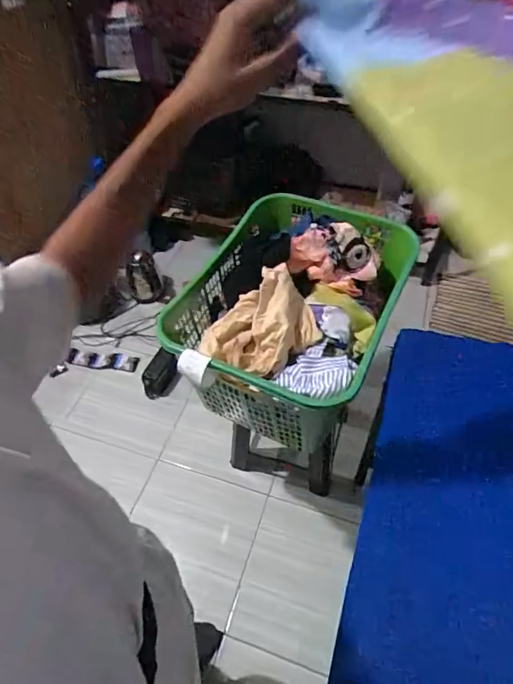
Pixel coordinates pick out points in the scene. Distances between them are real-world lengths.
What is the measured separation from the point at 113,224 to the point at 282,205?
0.983 m

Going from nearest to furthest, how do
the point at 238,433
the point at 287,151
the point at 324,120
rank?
1. the point at 324,120
2. the point at 287,151
3. the point at 238,433

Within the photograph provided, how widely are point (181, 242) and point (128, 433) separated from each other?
1.043m

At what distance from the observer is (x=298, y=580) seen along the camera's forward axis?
51.29 inches

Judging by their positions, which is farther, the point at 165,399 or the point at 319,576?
the point at 165,399

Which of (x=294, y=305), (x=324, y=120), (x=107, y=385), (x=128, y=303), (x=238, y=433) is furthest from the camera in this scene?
(x=128, y=303)

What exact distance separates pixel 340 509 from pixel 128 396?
0.880 meters

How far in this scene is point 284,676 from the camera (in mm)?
1158

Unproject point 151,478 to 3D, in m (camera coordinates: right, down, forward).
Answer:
(-0.360, 0.471, 1.546)

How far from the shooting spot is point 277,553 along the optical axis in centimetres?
135.7

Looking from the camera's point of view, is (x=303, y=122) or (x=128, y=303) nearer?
(x=303, y=122)

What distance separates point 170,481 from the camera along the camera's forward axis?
5.016ft

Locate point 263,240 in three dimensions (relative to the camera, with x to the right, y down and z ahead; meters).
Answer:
(0.017, -0.253, 1.120)

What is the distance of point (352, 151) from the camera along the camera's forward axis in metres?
1.107

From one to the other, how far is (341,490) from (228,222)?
1.286 m

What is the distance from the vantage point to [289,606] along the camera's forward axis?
1.265m

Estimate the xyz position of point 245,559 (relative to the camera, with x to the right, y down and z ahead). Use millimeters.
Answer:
(-34, 659, 1356)

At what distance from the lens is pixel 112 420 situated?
5.546ft

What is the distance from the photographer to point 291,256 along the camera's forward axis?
1016mm

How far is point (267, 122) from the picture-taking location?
1101 millimetres

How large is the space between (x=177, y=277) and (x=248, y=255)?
3.872 ft

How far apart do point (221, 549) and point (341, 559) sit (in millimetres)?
365

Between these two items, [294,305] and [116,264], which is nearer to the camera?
[294,305]
